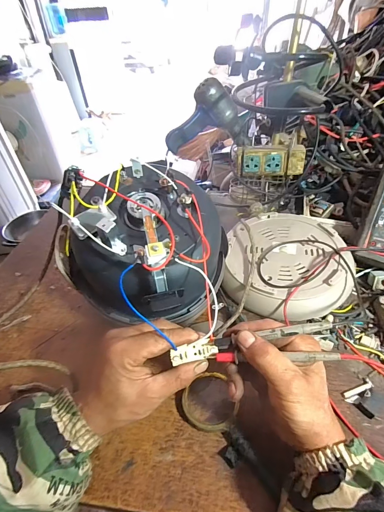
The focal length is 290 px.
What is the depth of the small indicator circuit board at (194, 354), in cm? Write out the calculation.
Opposite edges: (170, 360), (216, 346)
True size ≈ 4.8 cm
Size in the image = √((216 − 170)² + (360 − 346)²) = 48 px
Depth = focal length × true size / size in the image = 290 × 4.8 / 48 = 29.0 cm
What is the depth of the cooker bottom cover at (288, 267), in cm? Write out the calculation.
Opposite edges: (224, 267), (355, 266)
True size ≈ 21.9 cm
Size in the image = √((355 − 224)² + (267 − 266)²) = 131 px
Depth = focal length × true size / size in the image = 290 × 21.9 / 131 = 48.5 cm
